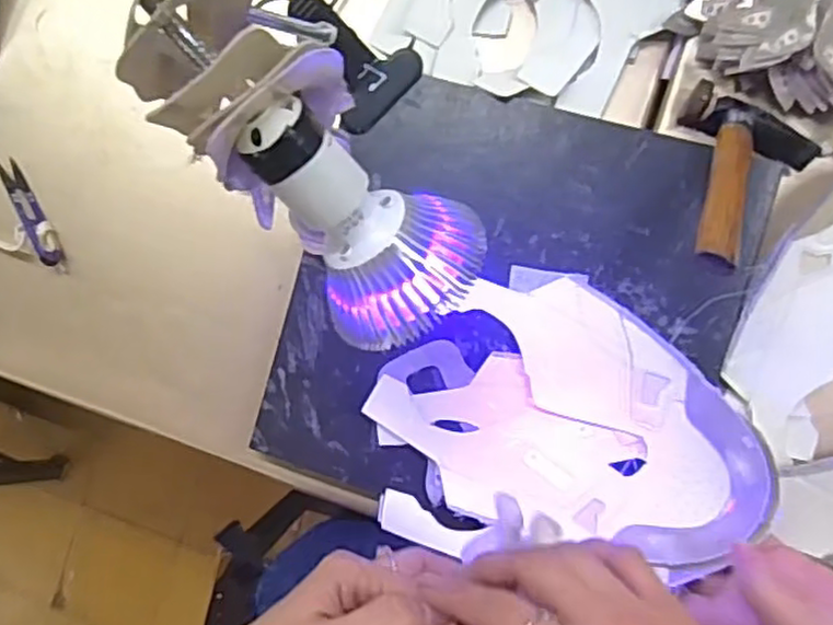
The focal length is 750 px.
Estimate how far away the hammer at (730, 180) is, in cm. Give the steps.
Edges: (787, 124), (696, 254)
True size parallel to the image plane: about 10.2 cm
Size in pixels = sqrt((787 - 696)^2 + (254 - 124)^2) = 159 px
Depth = focal length * true size / size in pixels = 750 * 10.2 / 159 = 48.1 cm
